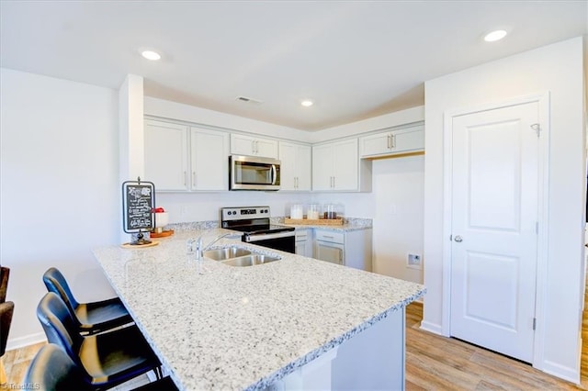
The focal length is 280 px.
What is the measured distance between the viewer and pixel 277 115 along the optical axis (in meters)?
3.70

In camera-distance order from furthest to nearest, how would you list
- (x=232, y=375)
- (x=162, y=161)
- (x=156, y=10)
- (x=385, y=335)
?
(x=162, y=161), (x=156, y=10), (x=385, y=335), (x=232, y=375)

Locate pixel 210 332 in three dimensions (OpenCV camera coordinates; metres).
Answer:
(-0.26, 0.43, 0.88)

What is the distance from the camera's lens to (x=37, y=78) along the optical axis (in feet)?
8.11

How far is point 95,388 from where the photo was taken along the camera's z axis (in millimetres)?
1042

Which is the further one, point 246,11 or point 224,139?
point 224,139

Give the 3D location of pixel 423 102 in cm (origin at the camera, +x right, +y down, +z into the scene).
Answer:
(146, -106, 320)

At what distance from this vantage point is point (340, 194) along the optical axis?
4.48 metres

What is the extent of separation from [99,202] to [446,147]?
3308mm

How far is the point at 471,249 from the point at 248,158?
8.54 feet

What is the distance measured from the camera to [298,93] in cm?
291

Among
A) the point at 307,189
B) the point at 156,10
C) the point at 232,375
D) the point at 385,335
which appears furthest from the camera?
the point at 307,189

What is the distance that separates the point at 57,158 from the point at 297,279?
2.56 metres

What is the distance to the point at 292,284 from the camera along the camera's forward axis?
136 centimetres

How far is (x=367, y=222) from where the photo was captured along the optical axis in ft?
13.4

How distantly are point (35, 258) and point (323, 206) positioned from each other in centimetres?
352

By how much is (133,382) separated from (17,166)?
2015mm

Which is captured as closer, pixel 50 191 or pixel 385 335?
pixel 385 335

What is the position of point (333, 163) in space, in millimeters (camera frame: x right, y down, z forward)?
(583, -473, 4219)

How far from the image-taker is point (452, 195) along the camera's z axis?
8.18ft

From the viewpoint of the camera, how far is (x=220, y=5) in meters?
1.57

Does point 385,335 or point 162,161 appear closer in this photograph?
point 385,335

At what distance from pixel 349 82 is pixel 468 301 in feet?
7.23
